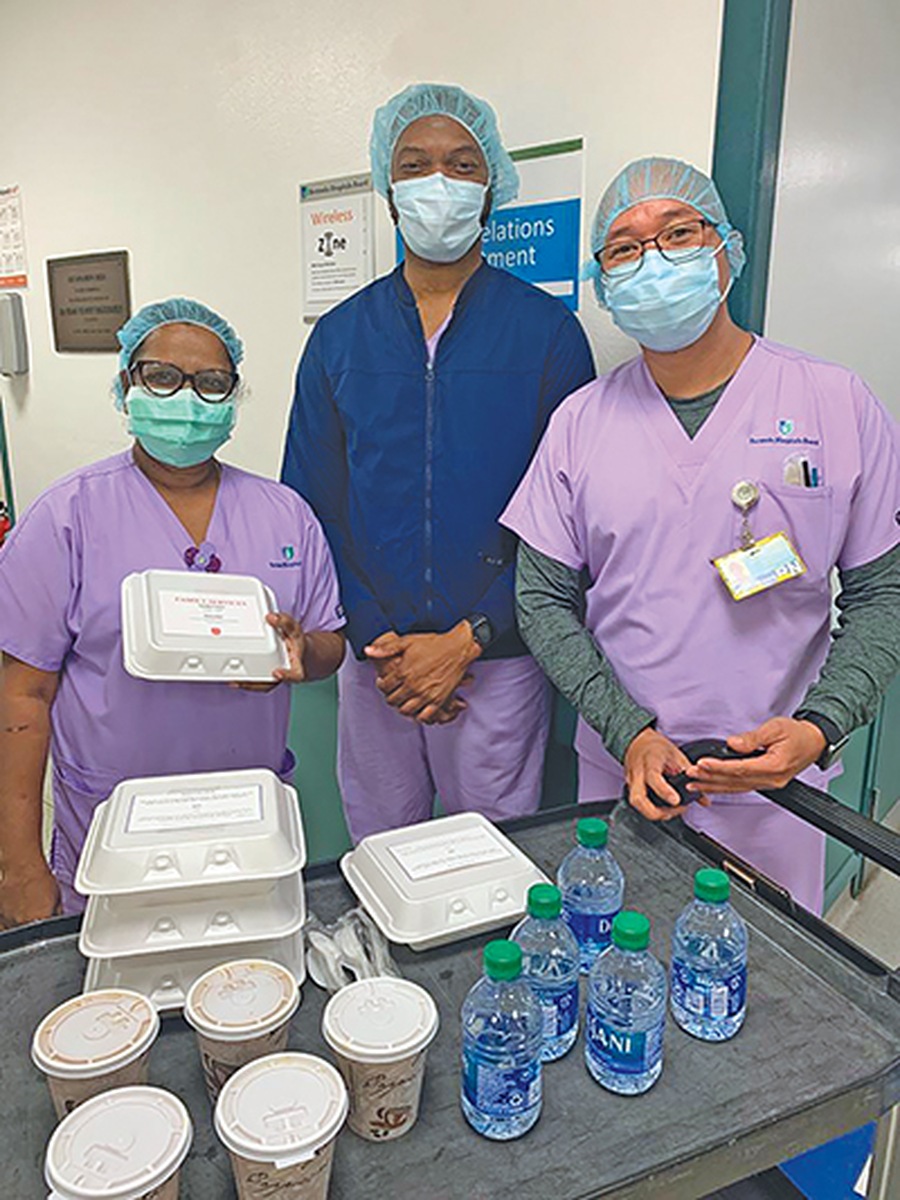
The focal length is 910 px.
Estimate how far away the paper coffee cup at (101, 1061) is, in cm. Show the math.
Edges: (36, 1067), (157, 1012)
Physical size ≈ 11.7 cm
Apparent size = √((157 − 36)² + (1067 − 1012)²) = 133 px
Distance = focal length × physical size ÷ apparent size = 910 × 11.7 ÷ 133 = 80.1 cm
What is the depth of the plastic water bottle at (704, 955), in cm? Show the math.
Edges: (714, 867), (707, 1043)
Physical size ≈ 17.6 cm
Apparent size = √((714 − 707)² + (1043 − 867)²) = 176 px
Distance = focal length × physical size ÷ apparent size = 910 × 17.6 ÷ 176 = 91.0 cm
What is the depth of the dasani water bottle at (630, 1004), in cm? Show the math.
Edges: (631, 911), (620, 1096)
Physical size ≈ 17.2 cm
Apparent size = √((631 − 620)² + (1096 − 911)²) = 185 px
Distance = focal length × physical size ÷ apparent size = 910 × 17.2 ÷ 185 = 84.6 cm
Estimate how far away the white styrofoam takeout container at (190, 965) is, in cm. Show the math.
Edges: (84, 991), (305, 963)
Physical size ≈ 23.1 cm
Apparent size = √((305 − 84)² + (991 − 963)²) = 223 px
Distance = focal length × physical size ÷ apparent size = 910 × 23.1 ÷ 223 = 94.3 cm
